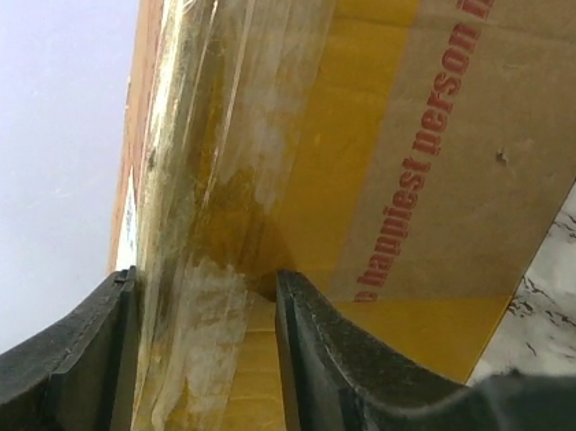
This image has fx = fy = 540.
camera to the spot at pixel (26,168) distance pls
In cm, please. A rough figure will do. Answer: 73 cm.
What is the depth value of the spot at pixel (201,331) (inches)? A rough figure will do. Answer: 6 in.
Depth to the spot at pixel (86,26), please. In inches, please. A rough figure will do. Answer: 28 in.
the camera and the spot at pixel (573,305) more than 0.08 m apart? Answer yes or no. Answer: Yes.
